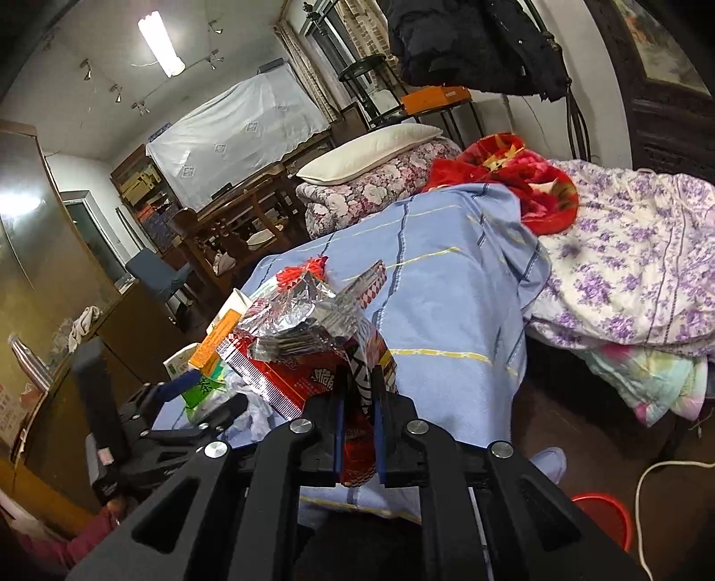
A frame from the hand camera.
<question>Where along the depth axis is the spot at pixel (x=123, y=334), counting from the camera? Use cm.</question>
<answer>The spot at pixel (x=123, y=334) sits about 80 centimeters away.</answer>
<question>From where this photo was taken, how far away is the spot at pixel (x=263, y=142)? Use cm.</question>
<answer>268 centimeters.</answer>
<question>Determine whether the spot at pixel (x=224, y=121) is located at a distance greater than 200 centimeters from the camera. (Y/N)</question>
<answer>Y.</answer>
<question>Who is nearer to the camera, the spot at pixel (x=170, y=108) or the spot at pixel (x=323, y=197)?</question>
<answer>The spot at pixel (x=323, y=197).</answer>
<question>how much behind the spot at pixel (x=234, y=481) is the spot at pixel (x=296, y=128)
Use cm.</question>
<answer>It's 268 centimeters farther away.</answer>
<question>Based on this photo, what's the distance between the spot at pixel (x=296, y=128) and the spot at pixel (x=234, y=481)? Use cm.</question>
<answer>352 centimeters</answer>
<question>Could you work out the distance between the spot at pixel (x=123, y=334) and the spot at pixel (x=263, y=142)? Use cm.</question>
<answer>Roughly 275 centimeters in a straight line.</answer>
